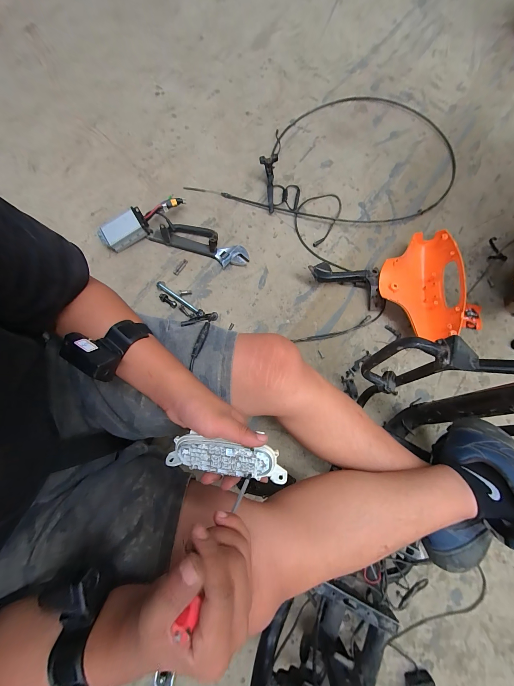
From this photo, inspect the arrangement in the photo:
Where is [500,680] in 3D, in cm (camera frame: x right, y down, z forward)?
(47.8, 66.1, 48.4)

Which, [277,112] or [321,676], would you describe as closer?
[321,676]

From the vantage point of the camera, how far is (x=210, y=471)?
0.310 metres

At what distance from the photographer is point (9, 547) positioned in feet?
0.916

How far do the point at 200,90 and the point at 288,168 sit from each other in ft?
1.334

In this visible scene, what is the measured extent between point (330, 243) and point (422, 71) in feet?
2.467

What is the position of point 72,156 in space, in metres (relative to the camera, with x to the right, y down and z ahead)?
(-0.537, -0.542, 0.717)

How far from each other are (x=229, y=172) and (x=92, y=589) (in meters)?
0.895

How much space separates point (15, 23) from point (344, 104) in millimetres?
1126

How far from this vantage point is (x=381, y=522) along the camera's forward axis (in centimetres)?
34.0

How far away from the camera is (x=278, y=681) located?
41.6 cm

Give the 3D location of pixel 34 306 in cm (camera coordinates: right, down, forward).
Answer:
(-24.8, -4.1, 27.5)

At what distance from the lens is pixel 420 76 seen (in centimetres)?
84.3

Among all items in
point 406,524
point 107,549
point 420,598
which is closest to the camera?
point 107,549

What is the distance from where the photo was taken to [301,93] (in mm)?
803

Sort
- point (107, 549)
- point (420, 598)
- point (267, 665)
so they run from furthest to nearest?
point (420, 598), point (267, 665), point (107, 549)

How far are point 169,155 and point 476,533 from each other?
1.136m

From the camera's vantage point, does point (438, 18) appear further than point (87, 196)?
Yes

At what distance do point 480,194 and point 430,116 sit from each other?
336 mm

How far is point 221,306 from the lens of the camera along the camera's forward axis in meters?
0.648

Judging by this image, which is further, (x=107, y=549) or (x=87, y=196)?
(x=87, y=196)

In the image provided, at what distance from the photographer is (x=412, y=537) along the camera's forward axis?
0.341 meters

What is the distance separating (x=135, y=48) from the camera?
830 mm
